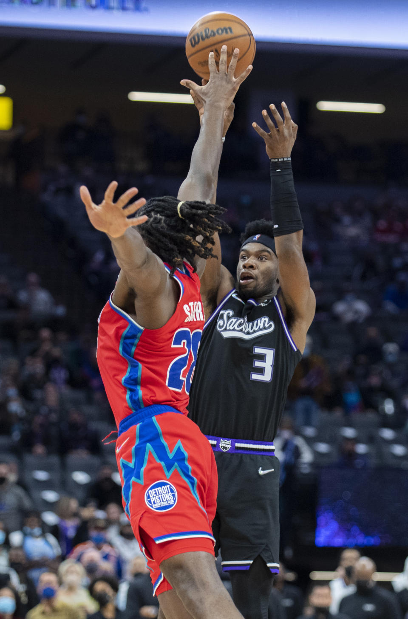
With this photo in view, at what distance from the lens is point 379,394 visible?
91.5 ft

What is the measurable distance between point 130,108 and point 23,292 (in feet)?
54.5

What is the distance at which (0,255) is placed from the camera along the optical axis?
35.0 m

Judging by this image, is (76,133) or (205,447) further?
(76,133)

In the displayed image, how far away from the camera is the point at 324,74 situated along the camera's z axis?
40031 millimetres

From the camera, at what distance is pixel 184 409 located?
7285mm

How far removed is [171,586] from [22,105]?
38.9 metres

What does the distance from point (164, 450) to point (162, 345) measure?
47cm

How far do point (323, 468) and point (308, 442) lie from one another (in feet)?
9.08

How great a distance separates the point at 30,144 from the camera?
130ft

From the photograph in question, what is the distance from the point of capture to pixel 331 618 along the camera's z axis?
1742cm

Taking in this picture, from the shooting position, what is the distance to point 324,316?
32.3 m

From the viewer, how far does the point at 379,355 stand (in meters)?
30.1

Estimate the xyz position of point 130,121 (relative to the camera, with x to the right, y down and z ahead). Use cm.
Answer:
(-197, -506, 4625)

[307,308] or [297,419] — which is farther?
[297,419]

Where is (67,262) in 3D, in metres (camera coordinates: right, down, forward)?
(-2.92, -1.00, 36.91)

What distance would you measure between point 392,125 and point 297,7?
26207mm

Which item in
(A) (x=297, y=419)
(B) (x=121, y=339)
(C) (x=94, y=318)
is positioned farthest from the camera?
(C) (x=94, y=318)

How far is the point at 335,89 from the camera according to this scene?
141 feet

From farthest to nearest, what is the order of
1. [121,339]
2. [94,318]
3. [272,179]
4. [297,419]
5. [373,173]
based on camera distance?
[373,173]
[94,318]
[297,419]
[272,179]
[121,339]

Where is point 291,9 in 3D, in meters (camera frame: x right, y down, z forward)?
(1.17, -4.01, 23.05)

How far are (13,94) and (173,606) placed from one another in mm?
38605

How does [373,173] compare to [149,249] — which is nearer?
[149,249]
